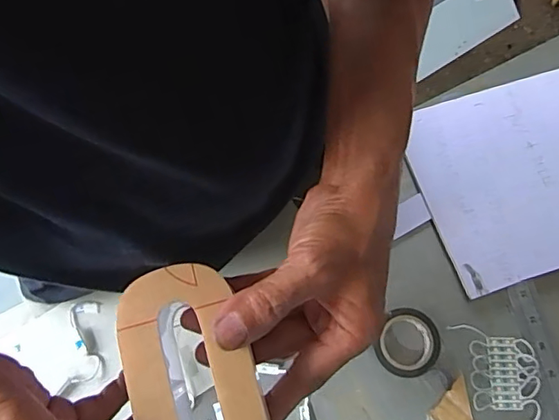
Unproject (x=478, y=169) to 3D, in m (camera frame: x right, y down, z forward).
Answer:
(0.205, -0.042, 0.519)

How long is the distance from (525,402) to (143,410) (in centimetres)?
35.4

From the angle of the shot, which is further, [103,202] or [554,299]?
[554,299]

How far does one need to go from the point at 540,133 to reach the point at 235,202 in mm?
360

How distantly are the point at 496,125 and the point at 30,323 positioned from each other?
0.50 m

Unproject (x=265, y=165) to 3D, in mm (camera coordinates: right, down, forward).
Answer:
(-9, -30, 345)

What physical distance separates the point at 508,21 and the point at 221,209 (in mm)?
1456

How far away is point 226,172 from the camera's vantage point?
0.32 meters

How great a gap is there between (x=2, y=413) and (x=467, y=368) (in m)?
0.37

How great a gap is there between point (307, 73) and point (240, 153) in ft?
0.27

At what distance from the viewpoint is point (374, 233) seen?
0.912 feet

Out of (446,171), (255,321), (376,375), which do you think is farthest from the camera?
(446,171)

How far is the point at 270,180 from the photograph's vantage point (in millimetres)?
360

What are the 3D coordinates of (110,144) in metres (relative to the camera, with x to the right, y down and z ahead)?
(-0.080, -0.031, 0.250)

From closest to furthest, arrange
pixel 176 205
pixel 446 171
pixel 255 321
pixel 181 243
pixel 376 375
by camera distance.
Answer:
pixel 255 321
pixel 176 205
pixel 181 243
pixel 376 375
pixel 446 171

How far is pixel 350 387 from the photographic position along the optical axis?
0.46 m

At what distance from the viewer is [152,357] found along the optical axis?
10.54 inches

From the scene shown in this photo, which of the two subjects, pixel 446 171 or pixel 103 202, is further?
pixel 446 171

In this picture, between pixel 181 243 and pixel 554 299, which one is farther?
pixel 554 299

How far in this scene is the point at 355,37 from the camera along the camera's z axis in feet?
1.08

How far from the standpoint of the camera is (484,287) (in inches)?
18.90

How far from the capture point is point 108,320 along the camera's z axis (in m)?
0.48

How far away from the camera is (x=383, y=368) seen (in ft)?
1.52
